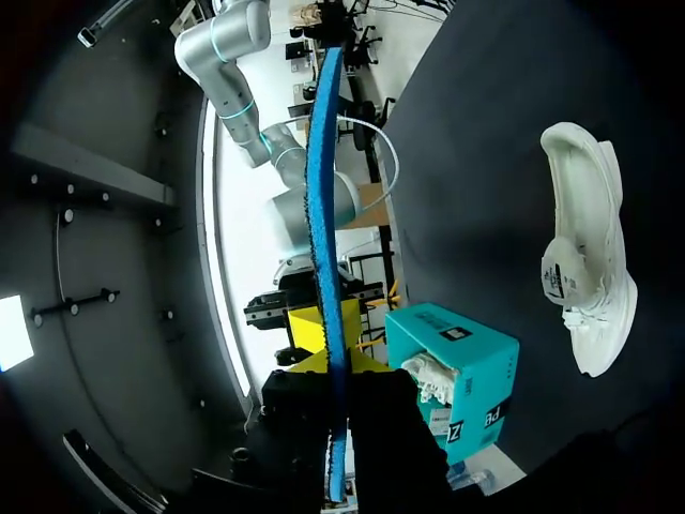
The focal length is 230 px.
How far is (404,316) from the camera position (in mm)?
599

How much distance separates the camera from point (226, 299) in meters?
3.10

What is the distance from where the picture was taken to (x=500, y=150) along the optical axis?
284mm

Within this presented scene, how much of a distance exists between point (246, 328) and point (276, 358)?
3.246 ft

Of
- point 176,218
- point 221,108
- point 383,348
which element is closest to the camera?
point 221,108

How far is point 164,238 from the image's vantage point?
253.3 centimetres

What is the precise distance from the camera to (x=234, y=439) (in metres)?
2.63

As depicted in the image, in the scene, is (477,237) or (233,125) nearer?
(477,237)

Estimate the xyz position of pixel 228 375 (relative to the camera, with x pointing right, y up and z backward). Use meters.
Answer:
(-1.672, -1.682, -2.778)

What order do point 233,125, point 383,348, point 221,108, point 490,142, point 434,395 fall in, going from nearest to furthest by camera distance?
point 490,142 < point 221,108 < point 233,125 < point 434,395 < point 383,348

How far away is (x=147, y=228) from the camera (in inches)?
86.80

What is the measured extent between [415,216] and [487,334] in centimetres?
44.2

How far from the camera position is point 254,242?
3081mm

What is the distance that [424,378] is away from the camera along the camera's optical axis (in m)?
0.52

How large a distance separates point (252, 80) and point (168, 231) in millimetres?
3015

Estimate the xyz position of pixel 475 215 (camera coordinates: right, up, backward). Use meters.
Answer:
(0.281, 0.097, -0.403)

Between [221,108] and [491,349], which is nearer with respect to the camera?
[491,349]

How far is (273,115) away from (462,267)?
3.74 m

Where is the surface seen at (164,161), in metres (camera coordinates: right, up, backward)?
(-2.719, 1.565, -2.433)

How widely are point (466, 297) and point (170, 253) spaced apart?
11.293 feet

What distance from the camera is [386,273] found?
10.759 ft

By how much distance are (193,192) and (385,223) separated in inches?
104.90

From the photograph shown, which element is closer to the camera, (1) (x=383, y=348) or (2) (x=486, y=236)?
(2) (x=486, y=236)
